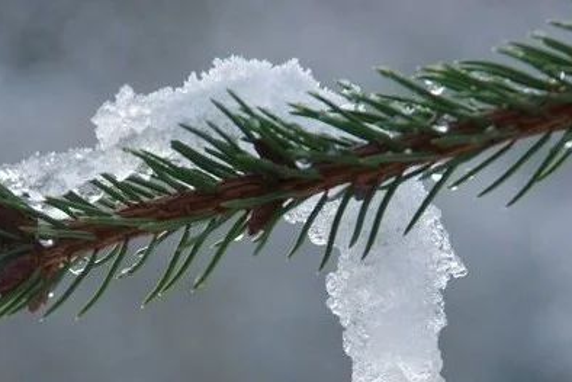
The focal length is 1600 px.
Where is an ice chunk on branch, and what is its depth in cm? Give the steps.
Pixel: (161, 124)
Endpoints: (7, 185), (307, 71)
Size in the image = sqrt((307 - 7)^2 + (185 - 71)^2) = 321 px
Real size: about 5.1 cm
Depth = focal length * real size / size in the image = 1600 * 5.1 / 321 = 25.4 cm
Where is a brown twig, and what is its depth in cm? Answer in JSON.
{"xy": [360, 176], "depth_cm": 23.8}
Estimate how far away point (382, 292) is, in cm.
26.7
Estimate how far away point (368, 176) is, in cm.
23.8
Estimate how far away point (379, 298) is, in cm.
26.7
